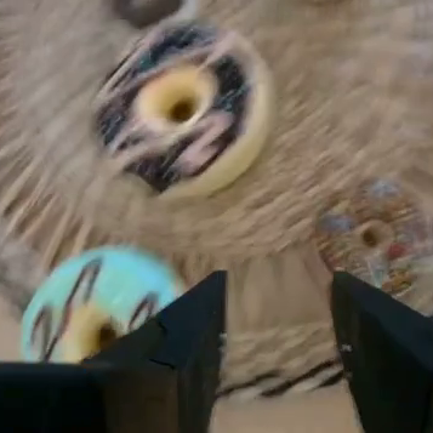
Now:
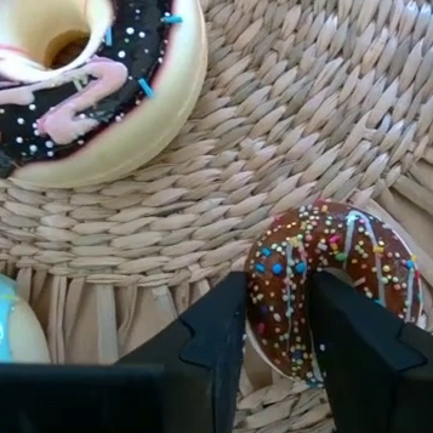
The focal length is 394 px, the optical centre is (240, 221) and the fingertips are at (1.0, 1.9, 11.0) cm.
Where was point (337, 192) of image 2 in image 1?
[371, 176]
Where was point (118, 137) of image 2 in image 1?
[222, 164]
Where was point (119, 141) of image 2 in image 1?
[223, 166]
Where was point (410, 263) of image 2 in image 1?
[428, 216]
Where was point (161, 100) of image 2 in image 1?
[247, 135]
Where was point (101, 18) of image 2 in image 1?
[207, 92]
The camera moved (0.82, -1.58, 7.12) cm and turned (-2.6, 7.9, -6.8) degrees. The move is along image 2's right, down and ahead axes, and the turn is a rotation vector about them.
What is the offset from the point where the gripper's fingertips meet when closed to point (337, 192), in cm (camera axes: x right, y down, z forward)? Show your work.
In image 1: (371, 176)
Lens distortion: small
Corrected for the turn = (371, 176) rotated by (2.6, -7.9, 6.8) degrees = (319, 172)
Shift in y = 172 - 192 = -20 px
Pixels from centre = 172 - 221 = -49 px
Depth = (focal length × move down - pixels from centre × move ahead) / shift = (394 × (-1.58) - (-49) × 7.12) / (-20) = (-622.52 - (-348.88)) / (-20) = -273.64 / (-20) = 13.7 cm
Right of the camera = (x - centre x) × depth / focal length = (337 - 240) × 13.7 / 394 = 3.4 cm
Down from the camera = (y - centre y) × depth / focal length = (192 - 221) × 13.7 / 394 = -1.0 cm
From the fingertips = (right, down, depth) - fingertips = (3.4, -1.0, 13.7) - (1.0, 1.9, 11.0) = (2.4, -2.9, 2.7) cm
Would closing now pinch that exact spot? no
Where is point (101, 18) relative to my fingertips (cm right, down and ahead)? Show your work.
In image 1: (207, 92)
Lens distortion: small
Corrected for the turn = (207, 92) rotated by (2.6, -7.9, 6.8) degrees = (168, 63)
Shift in x = 168 - 101 = 67 px
Pixels from centre = 168 - 240 = -72 px
Depth = (focal length × move right - pixels from centre × move ahead) / shift = (394 × 0.82 - (-72) × 7.12) / 67 = (323.08 - (-512.64)) / 67 = 835.72 / 67 = 12.5 cm
Right of the camera = (x - centre x) × depth / focal length = (101 - 240) × 12.5 / 394 = -4.4 cm
Down from the camera = (y - centre y) × depth / focal length = (18 - 221) × 12.5 / 394 = -6.4 cm
From the fingertips = (right, down, depth) - fingertips = (-4.4, -6.4, 12.5) - (1.0, 1.9, 11.0) = (-5.4, -8.3, 1.5) cm
Would closing now pinch that exact spot? no
